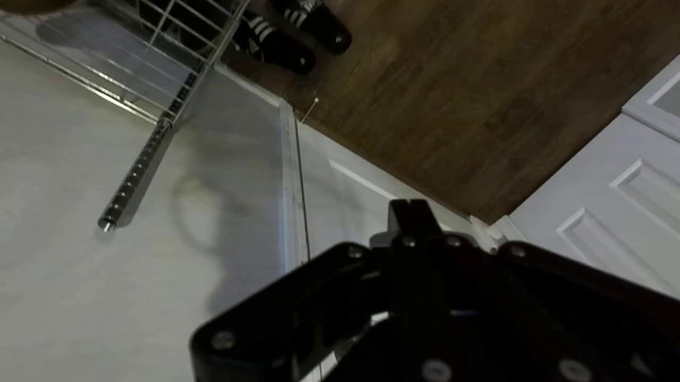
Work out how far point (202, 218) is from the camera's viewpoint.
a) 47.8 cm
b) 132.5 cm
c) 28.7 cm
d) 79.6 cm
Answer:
a)
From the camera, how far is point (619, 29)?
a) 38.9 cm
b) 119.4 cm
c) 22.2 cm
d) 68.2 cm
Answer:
b)
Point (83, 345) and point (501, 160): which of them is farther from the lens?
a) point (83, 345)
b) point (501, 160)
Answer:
b)
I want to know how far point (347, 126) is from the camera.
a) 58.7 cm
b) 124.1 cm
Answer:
b)
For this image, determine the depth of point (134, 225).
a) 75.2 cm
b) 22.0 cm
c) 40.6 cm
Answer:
c)
